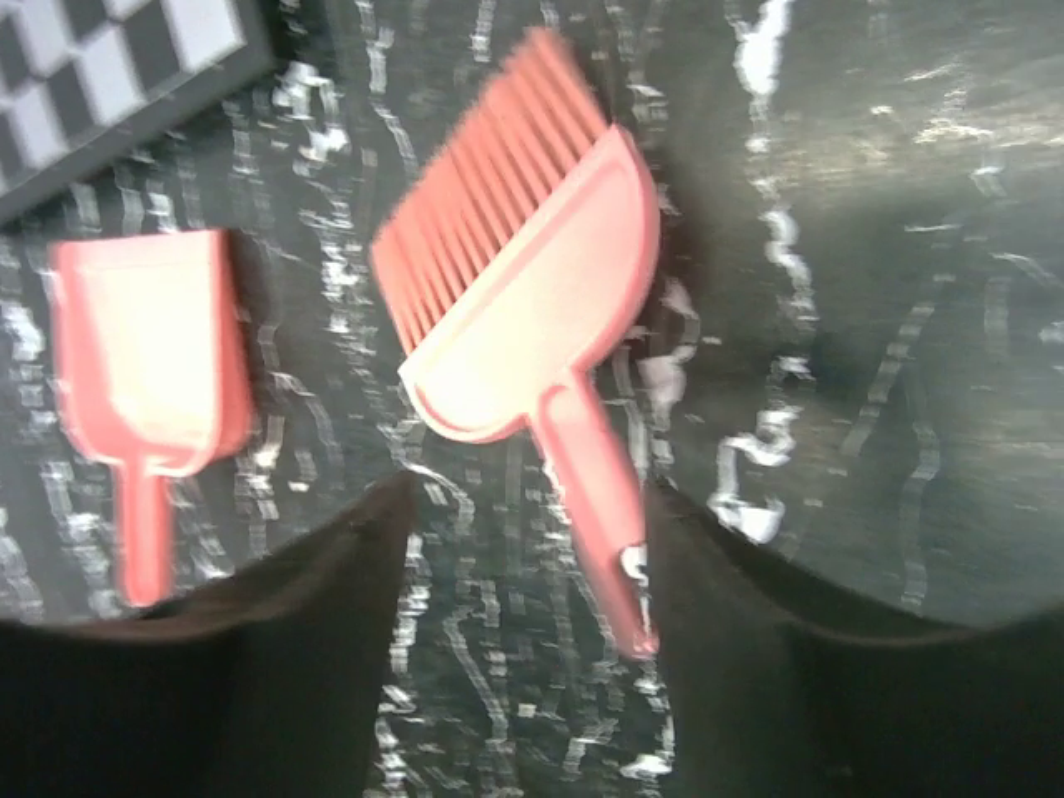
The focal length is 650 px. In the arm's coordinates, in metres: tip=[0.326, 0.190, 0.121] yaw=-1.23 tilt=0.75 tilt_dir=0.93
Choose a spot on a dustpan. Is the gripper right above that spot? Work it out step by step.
Dustpan: at (150, 348)
Going straight down, the gripper lands at: (608, 432)
Error right in the image: about -0.303 m
Error up in the image: about -0.008 m (as if seen from straight overhead; perspective puts the point's pixel above the landing spot)
Image right, in the arm's axes = (cos(yaw), sin(yaw)) = (cos(-1.23), sin(-1.23)) = (0.334, -0.942)
Image up, in the arm's axes = (-sin(yaw), cos(yaw)) = (0.942, 0.334)
Move = error right * image right + error up * image up = -0.303 * (0.334, -0.942) + (-0.008) * (0.942, 0.334) = (-0.109, 0.283) m
Goal = tip + move = (0.326, 0.190) + (-0.109, 0.283) = (0.217, 0.473) m
Length of the move = sqrt((-0.109)^2 + 0.283^2) = 0.303 m
Lined up (within 0.02 m)? 0.303 >= 0.02, so no
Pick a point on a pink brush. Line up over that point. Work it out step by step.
Pink brush: at (516, 258)
Going straight down, the gripper lands at: (608, 432)
Error right in the image: about -0.040 m
Error up in the image: about 0.048 m
Image right, in the arm's axes = (cos(yaw), sin(yaw)) = (cos(-1.23), sin(-1.23)) = (0.334, -0.942)
Image up, in the arm's axes = (-sin(yaw), cos(yaw)) = (0.942, 0.334)
Move = error right * image right + error up * image up = -0.040 * (0.334, -0.942) + 0.048 * (0.942, 0.334) = (0.032, 0.054) m
Goal = tip + move = (0.326, 0.190) + (0.032, 0.054) = (0.358, 0.244) m
Length of the move = sqrt(0.032^2 + 0.054^2) = 0.063 m
Already lined up (within 0.02 m)? 0.063 >= 0.02, so no
